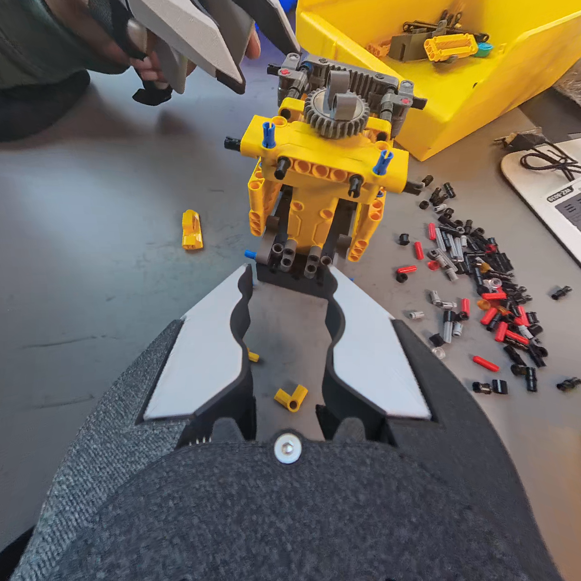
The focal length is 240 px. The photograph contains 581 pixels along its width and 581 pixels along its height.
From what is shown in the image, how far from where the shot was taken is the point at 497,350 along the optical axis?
0.584 feet

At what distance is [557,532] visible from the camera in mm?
138

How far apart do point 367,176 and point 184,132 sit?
0.223m

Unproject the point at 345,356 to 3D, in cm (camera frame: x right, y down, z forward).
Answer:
(1.8, 2.1, 7.8)

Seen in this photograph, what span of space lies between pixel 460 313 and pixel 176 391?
19.2 cm

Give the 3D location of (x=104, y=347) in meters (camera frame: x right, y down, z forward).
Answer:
(-0.120, 0.037, 0.158)

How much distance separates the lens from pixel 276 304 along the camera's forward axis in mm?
179

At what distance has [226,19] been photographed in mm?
160

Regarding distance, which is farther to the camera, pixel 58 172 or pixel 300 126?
pixel 58 172

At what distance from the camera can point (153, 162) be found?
0.222 metres

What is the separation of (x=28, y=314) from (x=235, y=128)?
9.15 inches

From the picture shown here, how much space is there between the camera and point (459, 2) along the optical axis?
0.347 metres

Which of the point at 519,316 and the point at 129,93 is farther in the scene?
the point at 129,93

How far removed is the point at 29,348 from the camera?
15.4 cm

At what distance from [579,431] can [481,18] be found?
19.97 inches

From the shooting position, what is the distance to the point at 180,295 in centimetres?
17.6

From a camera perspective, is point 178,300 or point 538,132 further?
point 538,132
